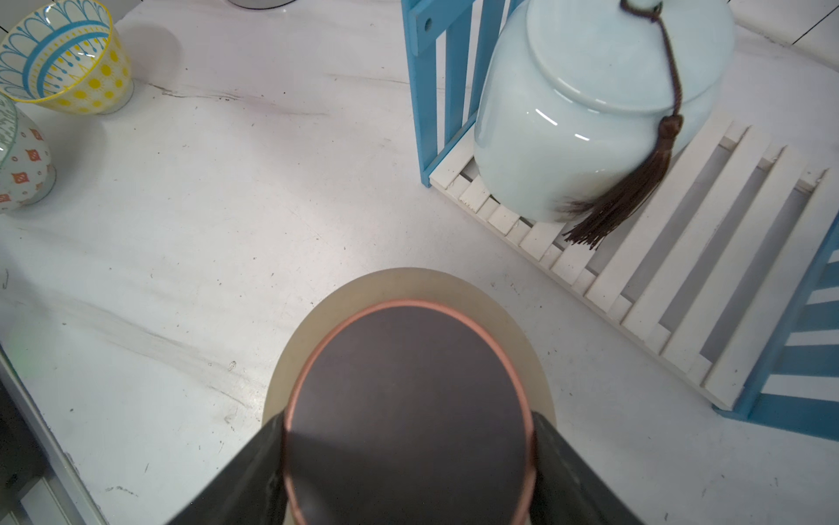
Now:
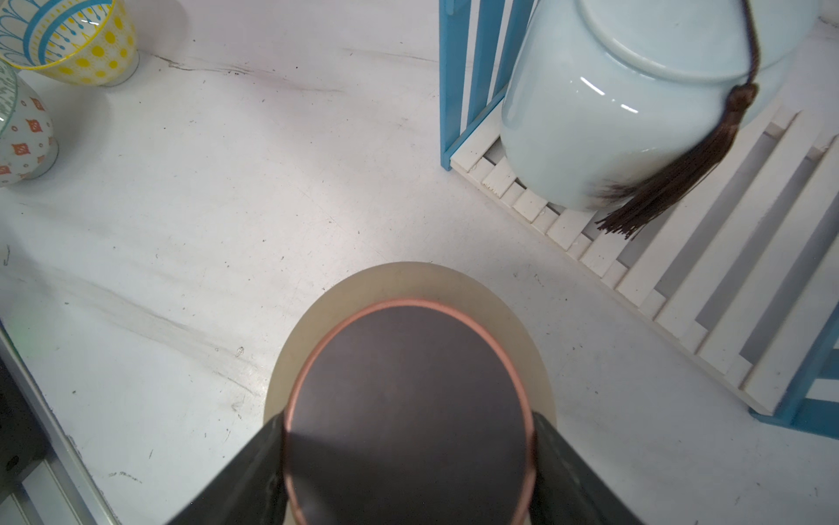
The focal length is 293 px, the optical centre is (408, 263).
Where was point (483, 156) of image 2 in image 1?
[459, 174]
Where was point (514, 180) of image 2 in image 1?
[489, 196]
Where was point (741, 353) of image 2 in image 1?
[701, 353]
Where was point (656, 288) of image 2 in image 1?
[622, 293]
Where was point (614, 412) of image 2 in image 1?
[587, 412]
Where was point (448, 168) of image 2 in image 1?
[428, 185]
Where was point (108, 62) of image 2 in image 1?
[104, 93]
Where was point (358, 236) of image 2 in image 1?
[344, 252]
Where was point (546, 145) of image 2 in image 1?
[511, 166]
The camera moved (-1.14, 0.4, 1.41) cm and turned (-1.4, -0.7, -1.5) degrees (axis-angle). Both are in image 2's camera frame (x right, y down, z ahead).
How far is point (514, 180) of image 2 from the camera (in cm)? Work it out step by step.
Same point in image 1: (489, 196)
Lens distortion: small
Without the rotation = (489, 196) rotated by (1.4, 0.7, 1.5) degrees = (495, 190)
Shift in x = 495 - 514 = -19 px
Pixels from centre = 495 - 408 = 87 px
Depth = (focal length × move right - pixels from centre × move ahead) / shift = (293 × (-1.14) - 87 × 1.41) / (-19) = (-334.02 - 122.67) / (-19) = -456.69 / (-19) = 24.0 cm
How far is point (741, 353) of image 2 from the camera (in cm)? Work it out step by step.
Same point in image 1: (701, 353)
Lens distortion: small
Without the rotation = (701, 353) rotated by (1.4, 0.7, 1.5) degrees = (704, 354)
Shift in x = 704 - 741 = -37 px
Pixels from centre = 704 - 408 = 296 px
Depth = (focal length × move right - pixels from centre × move ahead) / shift = (293 × (-1.14) - 296 × 1.41) / (-37) = (-334.02 - 417.36) / (-37) = -751.38 / (-37) = 20.3 cm
